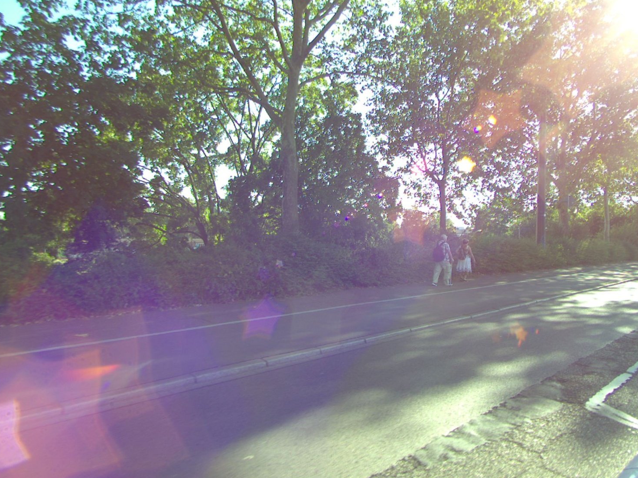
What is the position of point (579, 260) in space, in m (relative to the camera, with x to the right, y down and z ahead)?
(15.65, 1.25, 26.36)

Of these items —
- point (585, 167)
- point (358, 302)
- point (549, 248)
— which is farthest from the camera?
point (585, 167)

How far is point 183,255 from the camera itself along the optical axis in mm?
9970

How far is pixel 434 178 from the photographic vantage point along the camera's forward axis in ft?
72.2

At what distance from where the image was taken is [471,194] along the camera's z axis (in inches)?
795

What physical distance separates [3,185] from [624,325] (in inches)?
522

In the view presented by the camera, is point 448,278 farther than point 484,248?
No

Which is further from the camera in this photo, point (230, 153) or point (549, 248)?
point (230, 153)

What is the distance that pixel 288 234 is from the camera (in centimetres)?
1243

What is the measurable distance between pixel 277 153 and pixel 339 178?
199 centimetres

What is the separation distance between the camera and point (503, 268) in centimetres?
1976

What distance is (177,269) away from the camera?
9488 mm

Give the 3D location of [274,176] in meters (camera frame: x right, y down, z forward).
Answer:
(-1.36, -1.83, 13.00)

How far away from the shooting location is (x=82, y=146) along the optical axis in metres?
8.84

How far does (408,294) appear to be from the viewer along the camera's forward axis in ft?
36.6

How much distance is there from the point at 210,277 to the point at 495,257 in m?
13.7

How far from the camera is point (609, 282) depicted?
16131mm

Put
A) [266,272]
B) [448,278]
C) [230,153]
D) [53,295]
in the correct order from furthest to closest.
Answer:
[230,153]
[448,278]
[266,272]
[53,295]

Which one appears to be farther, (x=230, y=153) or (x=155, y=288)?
(x=230, y=153)

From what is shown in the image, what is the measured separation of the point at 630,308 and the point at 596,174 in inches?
1042

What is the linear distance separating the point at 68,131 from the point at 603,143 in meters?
29.4

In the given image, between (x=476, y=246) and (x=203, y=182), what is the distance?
12.2 meters

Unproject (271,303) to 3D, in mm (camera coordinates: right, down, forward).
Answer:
(-1048, 1356, 9415)
